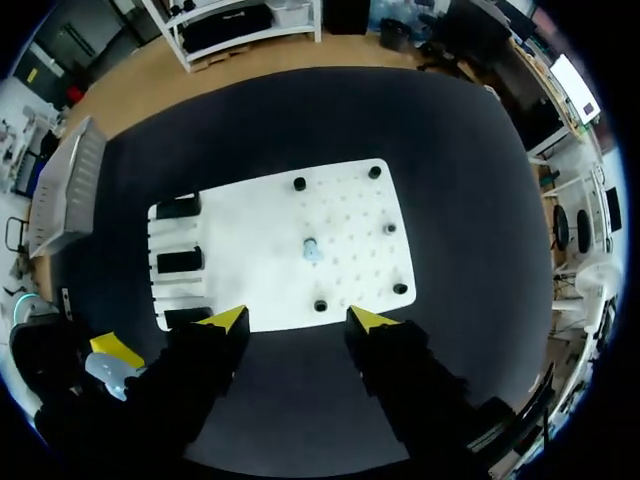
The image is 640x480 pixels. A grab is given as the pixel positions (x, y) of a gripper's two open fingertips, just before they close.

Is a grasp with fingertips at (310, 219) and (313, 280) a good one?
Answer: Yes

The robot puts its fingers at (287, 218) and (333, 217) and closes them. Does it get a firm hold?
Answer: No

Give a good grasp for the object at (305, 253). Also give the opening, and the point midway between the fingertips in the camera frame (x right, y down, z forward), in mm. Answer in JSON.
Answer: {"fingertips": [[291, 252], [327, 246]], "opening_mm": 35, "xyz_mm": [3, 15, 201]}

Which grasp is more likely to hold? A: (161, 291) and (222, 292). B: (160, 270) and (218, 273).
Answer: B

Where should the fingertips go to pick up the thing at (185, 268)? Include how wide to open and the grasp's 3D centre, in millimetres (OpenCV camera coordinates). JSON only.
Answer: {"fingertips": [[186, 242], [190, 282]], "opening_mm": 43, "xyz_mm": [-127, 31, 201]}

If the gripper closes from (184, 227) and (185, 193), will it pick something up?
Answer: Yes

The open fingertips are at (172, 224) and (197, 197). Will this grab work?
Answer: No

